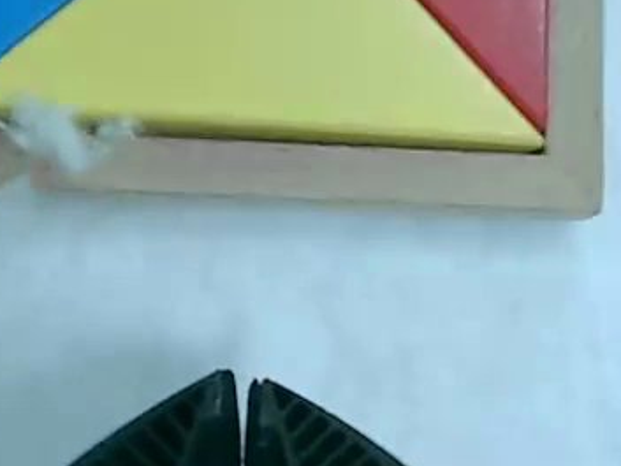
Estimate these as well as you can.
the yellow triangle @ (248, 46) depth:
14.0 cm.
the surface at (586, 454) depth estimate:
14.2 cm.
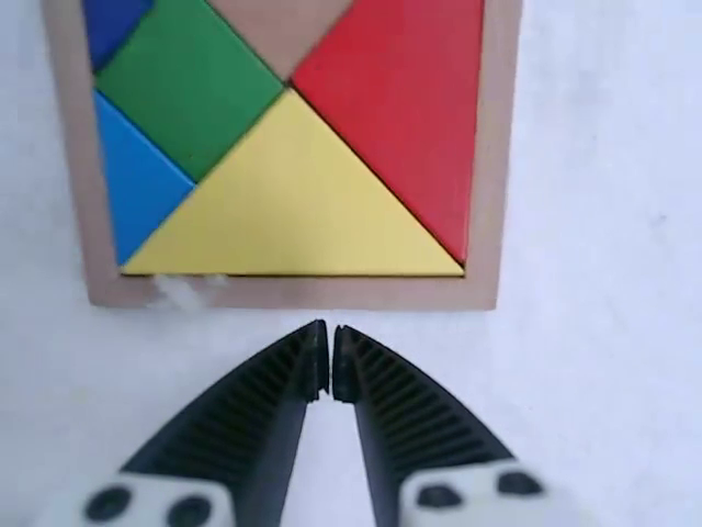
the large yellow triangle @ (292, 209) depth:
14.2 cm.
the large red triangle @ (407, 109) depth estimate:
13.4 cm.
